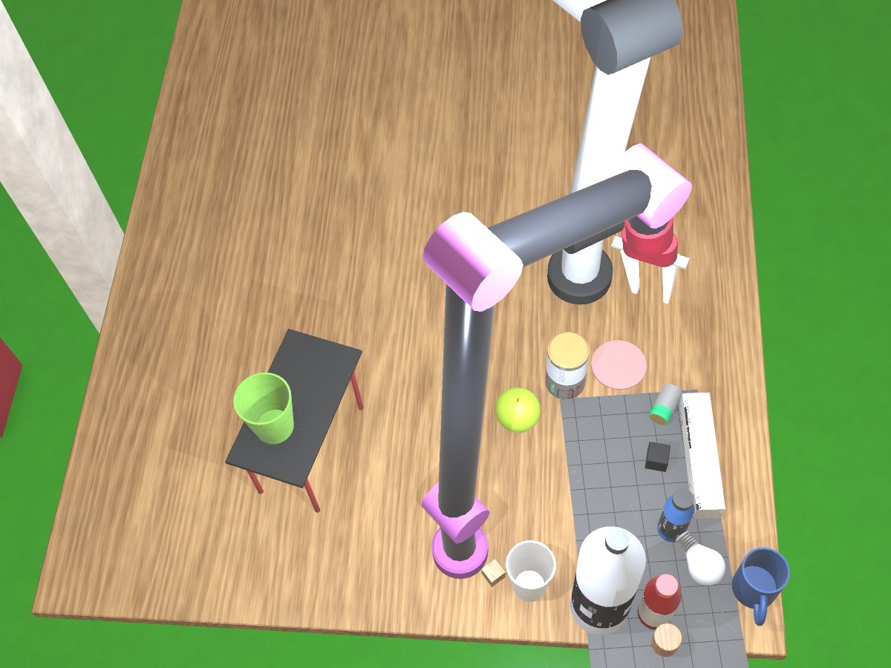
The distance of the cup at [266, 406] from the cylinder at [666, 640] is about 68 cm.
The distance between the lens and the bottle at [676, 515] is 165 cm.
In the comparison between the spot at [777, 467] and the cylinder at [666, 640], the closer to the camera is the cylinder at [666, 640].
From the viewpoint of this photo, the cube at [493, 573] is 170 cm away.
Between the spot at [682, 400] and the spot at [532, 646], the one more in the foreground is the spot at [682, 400].
